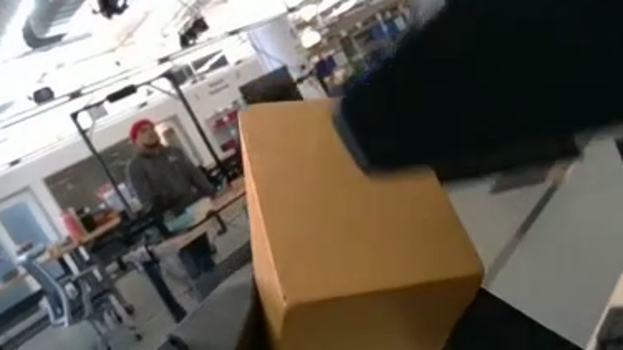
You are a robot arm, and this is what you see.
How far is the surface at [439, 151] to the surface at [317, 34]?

5.50 m

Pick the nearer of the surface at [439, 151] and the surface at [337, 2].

The surface at [439, 151]

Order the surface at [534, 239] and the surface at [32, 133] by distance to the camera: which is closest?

The surface at [534, 239]

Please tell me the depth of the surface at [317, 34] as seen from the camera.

5.40 m

